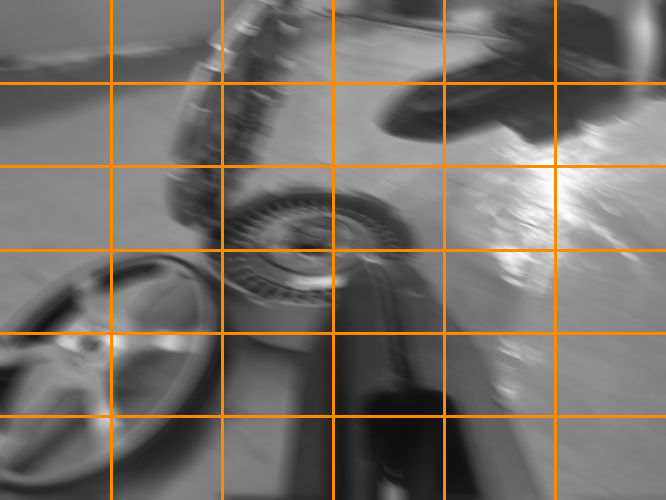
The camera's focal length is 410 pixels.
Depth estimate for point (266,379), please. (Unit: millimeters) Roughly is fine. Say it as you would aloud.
one hundred fifty-six millimetres
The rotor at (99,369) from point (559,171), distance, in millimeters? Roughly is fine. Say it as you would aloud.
three hundred forty-one millimetres
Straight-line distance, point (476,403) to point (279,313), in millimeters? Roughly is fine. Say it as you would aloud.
ninety-five millimetres
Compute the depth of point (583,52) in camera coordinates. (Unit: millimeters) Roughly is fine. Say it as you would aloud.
one hundred eighty-four millimetres
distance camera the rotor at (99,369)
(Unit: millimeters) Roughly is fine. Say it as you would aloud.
one hundred twenty-three millimetres
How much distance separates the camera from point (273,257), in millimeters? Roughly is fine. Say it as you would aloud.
one hundred seventy-two millimetres
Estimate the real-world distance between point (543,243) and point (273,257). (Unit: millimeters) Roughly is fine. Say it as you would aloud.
one hundred sixty-seven millimetres
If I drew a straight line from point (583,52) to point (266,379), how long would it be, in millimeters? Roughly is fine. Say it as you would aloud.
two hundred millimetres
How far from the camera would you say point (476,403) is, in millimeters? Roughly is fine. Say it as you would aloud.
fifty-nine millimetres
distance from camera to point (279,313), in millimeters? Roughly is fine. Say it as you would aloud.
one hundred forty-five millimetres
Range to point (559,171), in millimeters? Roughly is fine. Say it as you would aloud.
three hundred twenty-seven millimetres
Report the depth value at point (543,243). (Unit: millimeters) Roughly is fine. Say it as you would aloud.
two hundred forty-three millimetres
